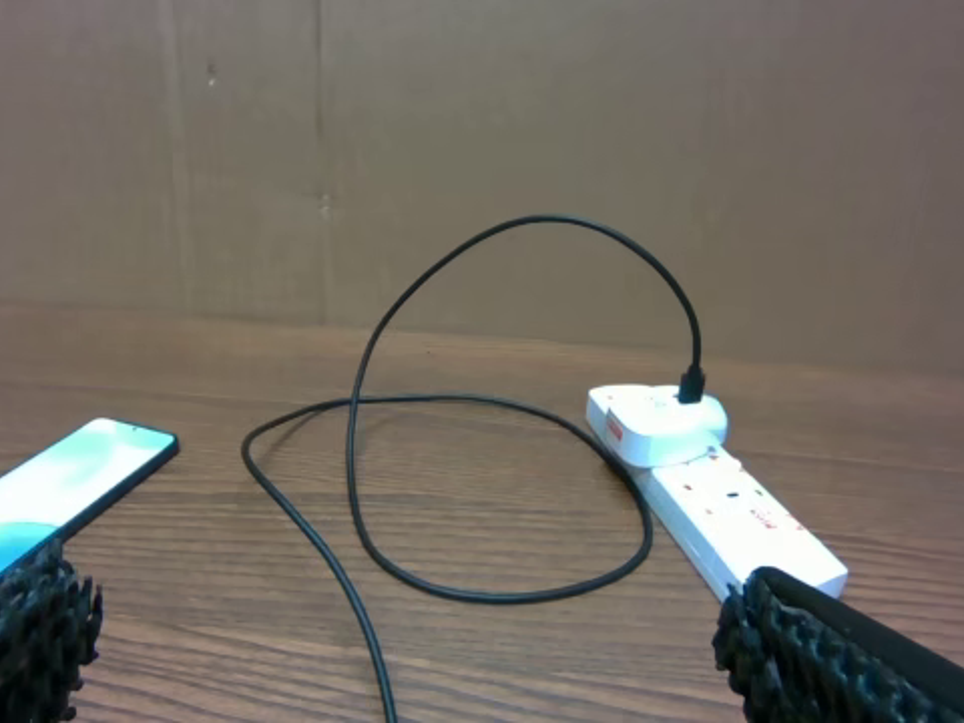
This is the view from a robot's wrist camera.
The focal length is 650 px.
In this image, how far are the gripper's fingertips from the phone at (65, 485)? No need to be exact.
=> 372 millimetres
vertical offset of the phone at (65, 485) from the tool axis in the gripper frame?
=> down: 162 millimetres
